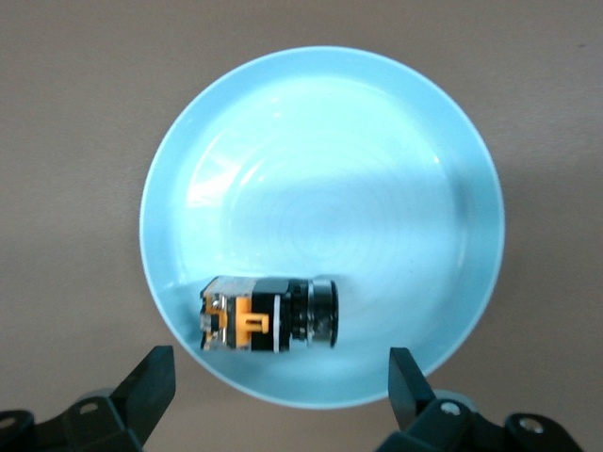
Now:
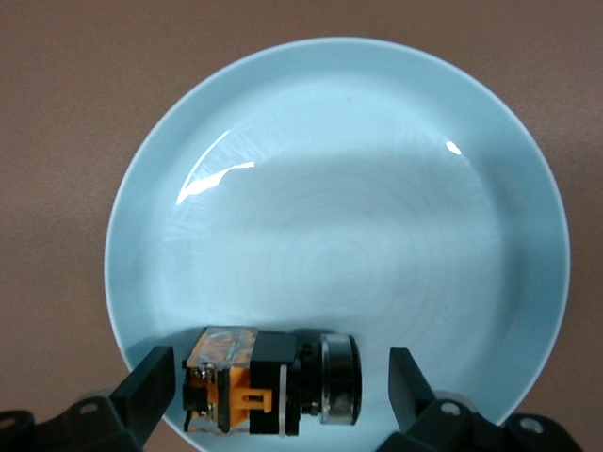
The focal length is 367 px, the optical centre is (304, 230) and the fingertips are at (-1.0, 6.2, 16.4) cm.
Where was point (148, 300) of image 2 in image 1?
[172, 255]
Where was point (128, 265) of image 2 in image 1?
[157, 223]
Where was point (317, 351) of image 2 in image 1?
[304, 291]
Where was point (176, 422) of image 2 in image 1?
[195, 344]
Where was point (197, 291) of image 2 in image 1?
[210, 248]
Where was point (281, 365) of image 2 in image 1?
[275, 295]
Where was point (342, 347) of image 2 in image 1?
[324, 288]
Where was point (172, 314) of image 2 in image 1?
[191, 267]
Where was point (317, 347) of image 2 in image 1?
[305, 288]
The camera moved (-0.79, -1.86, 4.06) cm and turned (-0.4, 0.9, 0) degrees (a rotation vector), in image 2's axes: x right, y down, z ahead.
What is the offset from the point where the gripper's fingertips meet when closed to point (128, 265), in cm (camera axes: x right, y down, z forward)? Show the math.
Same point in image 1: (157, 223)
Lens distortion: small
Without the rotation = (157, 223) rotated by (0.4, -0.9, 0) degrees = (150, 220)
Shift in y = 220 − 265 = -45 px
Pixels from centre = 220 − 230 = -10 px
Depth = (focal length × move down − pixels from centre × move ahead) / shift = (367 × (-1.86) − (-10) × 4.06) / (-45) = (-682.62 − (-40.6)) / (-45) = -642.02 / (-45) = 14.3 cm
Right of the camera = (x − centre x) × depth / focal length = (128 − 304) × 14.3 / 367 = -6.9 cm
Down from the camera = (y − centre y) × depth / focal length = (265 − 230) × 14.3 / 367 = 1.4 cm
Offset = (right, down, depth) − fingertips = (-6.9, 1.4, 14.3) − (-1.0, 6.2, 16.4) = (-5.9, -4.8, -2.1) cm
Would closing now pinch that exact spot? no
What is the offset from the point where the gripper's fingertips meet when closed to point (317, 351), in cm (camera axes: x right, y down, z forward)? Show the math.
Same point in image 1: (304, 291)
Lens distortion: small
Without the rotation = (304, 291) rotated by (0.4, -0.9, 0) degrees = (298, 288)
Shift in y = 288 − 351 = -63 px
Pixels from centre = 288 − 230 = 58 px
Depth = (focal length × move down − pixels from centre × move ahead) / shift = (367 × (-1.86) − 58 × 4.06) / (-63) = (-682.62 − 235.48) / (-63) = -918.1 / (-63) = 14.6 cm
Right of the camera = (x − centre x) × depth / focal length = (317 − 304) × 14.6 / 367 = 0.5 cm
Down from the camera = (y − centre y) × depth / focal length = (351 − 230) × 14.6 / 367 = 4.8 cm
Offset = (right, down, depth) − fingertips = (0.5, 4.8, 14.6) − (-1.0, 6.2, 16.4) = (1.5, -1.4, -1.8) cm
Would closing now pinch that exact spot? maybe
